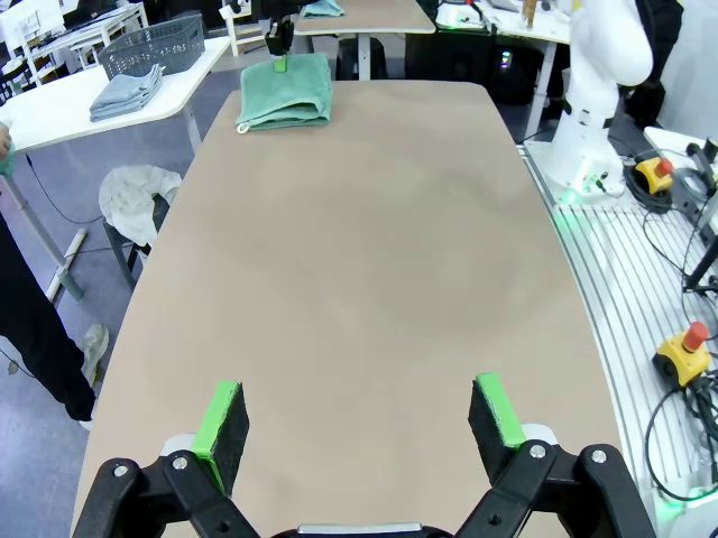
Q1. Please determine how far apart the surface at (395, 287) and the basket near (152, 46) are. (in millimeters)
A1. A straight line from the surface at (395, 287) to the basket near (152, 46) would be 1026 millimeters long.

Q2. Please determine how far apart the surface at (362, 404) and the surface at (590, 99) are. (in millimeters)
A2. A straight line from the surface at (362, 404) to the surface at (590, 99) would be 706 millimeters long.

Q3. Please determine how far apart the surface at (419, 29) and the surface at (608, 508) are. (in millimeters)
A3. A straight line from the surface at (419, 29) to the surface at (608, 508) would be 1773 millimeters long.

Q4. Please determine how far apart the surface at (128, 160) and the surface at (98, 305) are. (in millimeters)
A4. A straight line from the surface at (128, 160) to the surface at (98, 305) would be 1178 millimeters long.

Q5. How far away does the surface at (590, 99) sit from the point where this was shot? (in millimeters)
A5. The z-distance from the camera to the surface at (590, 99) is 657 millimeters.

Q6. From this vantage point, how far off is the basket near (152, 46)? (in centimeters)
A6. The range from the camera to the basket near (152, 46) is 93.5 centimeters.

